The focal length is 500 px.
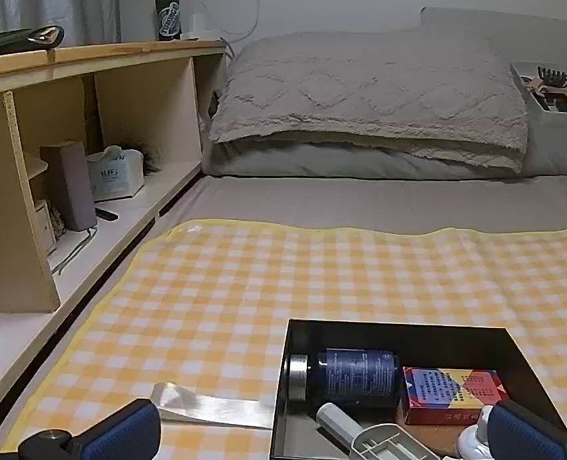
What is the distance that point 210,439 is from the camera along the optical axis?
1.215ft

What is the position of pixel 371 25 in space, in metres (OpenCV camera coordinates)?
(0.245, -0.602, 1.349)

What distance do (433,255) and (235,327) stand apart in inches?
13.72

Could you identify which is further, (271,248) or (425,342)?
(271,248)

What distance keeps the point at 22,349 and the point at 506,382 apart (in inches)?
18.57

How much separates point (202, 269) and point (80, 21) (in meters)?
0.85

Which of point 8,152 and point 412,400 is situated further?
point 8,152

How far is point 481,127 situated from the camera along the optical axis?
40.12 inches

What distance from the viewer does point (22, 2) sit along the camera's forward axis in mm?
880

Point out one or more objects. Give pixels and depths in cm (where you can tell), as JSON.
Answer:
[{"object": "clear plastic strip", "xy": [211, 405]}, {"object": "dark blue bottle", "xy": [355, 375], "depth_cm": 38.3}, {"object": "yellow checked cloth", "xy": [458, 283], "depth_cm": 64.4}, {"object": "white capped bottle", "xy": [473, 444], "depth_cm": 32.8}, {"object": "green bottle", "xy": [167, 3], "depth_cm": 132.1}]

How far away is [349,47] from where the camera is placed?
1.12 metres

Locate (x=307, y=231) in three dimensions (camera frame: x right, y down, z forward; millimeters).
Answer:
(38, 2, 808)

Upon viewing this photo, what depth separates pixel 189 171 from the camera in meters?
1.08

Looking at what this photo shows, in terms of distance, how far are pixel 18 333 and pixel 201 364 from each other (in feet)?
0.70

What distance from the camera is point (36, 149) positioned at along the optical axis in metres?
0.87

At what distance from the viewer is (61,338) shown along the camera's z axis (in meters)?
0.53

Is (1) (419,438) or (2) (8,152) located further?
(2) (8,152)

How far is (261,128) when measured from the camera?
1061 millimetres
